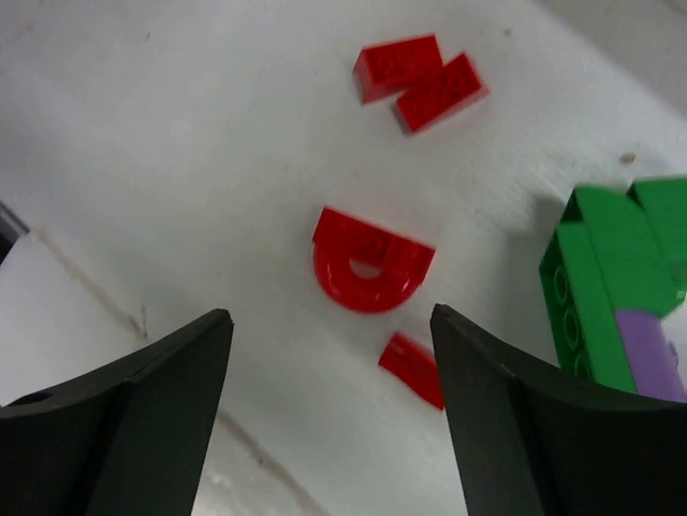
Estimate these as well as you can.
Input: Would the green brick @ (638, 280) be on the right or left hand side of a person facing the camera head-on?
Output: Left.
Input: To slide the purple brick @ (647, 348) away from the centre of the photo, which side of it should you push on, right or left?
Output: Left.
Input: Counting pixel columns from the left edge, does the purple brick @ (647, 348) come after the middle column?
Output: Yes.
